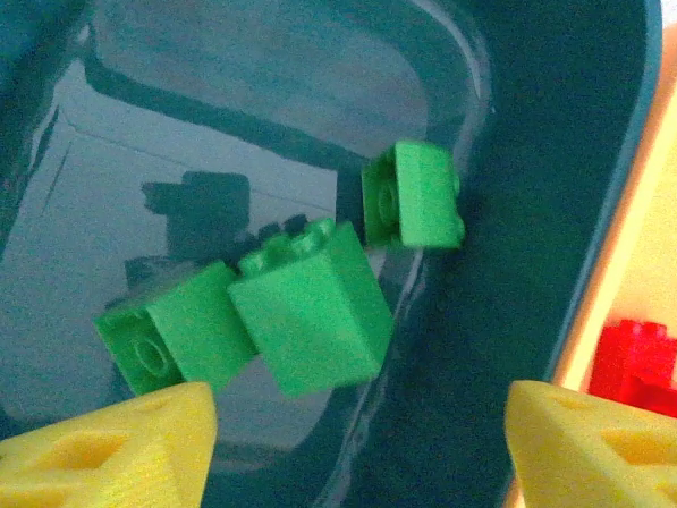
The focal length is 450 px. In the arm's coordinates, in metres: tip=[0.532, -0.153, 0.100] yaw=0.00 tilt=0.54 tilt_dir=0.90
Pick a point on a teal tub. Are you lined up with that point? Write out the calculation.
Teal tub: pixel (544, 191)
Going straight down, the gripper lands at: (319, 362)
Error right in the picture ≈ 0.071 m
Error up in the picture ≈ 0.047 m
Picture right, in the arm's axes = (cos(yaw), sin(yaw)) = (cos(0.00), sin(0.00)) = (1.000, 0.000)
Picture up, in the arm's axes = (-sin(yaw), cos(yaw)) = (0.000, 1.000)
Move = error right × picture right + error up × picture up = 0.071 × (1.000, 0.000) + 0.047 × (0.000, 1.000) = (0.071, 0.047) m
New position = tip + move = (0.532, -0.153) + (0.071, 0.047) = (0.603, -0.106) m
Distance to move = √(0.071² + 0.047²) = 0.085 m
Lined up (within 0.02 m)? 0.085 ≥ 0.02, so no
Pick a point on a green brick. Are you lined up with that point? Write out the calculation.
Green brick: pixel (312, 321)
Going straight down, the gripper lands at: (319, 362)
Error right in the picture ≈ -0.001 m
Error up in the picture ≈ 0.011 m
Picture right, in the arm's axes = (cos(yaw), sin(yaw)) = (cos(0.00), sin(0.00)) = (1.000, 0.000)
Picture up, in the arm's axes = (-sin(yaw), cos(yaw)) = (0.000, 1.000)
Move = error right × picture right + error up × picture up = -0.001 × (1.000, 0.000) + 0.011 × (0.000, 1.000) = (-0.001, 0.011) m
New position = tip + move = (0.532, -0.153) + (-0.001, 0.011) = (0.531, -0.142) m
Distance to move = √((-0.001)² + 0.011²) = 0.011 m
Lined up (within 0.02 m)? 0.011 < 0.02, so yes
